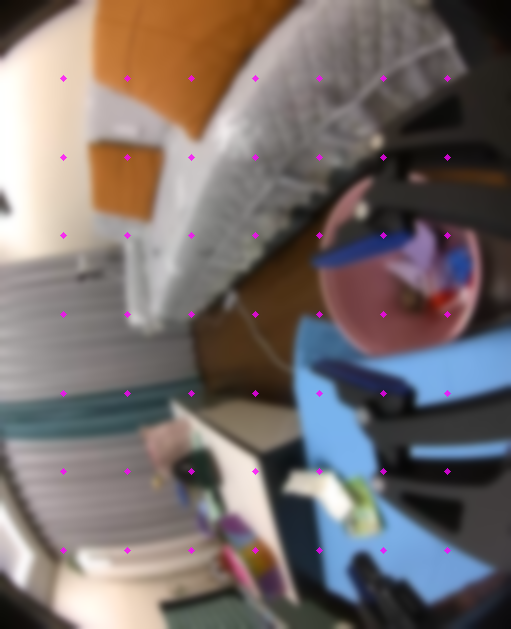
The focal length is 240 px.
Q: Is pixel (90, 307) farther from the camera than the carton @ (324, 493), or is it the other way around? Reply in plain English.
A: Pixel (90, 307) is deeper.
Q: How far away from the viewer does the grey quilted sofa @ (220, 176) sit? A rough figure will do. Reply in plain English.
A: I'd say 42 centimeters.
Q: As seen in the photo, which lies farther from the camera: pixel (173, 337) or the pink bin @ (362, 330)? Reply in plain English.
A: Pixel (173, 337) is further.
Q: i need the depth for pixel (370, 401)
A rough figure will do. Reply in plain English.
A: Close to 7 centimeters.
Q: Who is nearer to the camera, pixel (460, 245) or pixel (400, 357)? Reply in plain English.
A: Looks like pixel (400, 357).
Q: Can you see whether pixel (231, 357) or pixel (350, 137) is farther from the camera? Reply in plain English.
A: Farther: pixel (231, 357)
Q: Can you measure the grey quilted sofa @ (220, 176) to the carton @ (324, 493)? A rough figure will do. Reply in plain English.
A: About 63 centimeters apart.
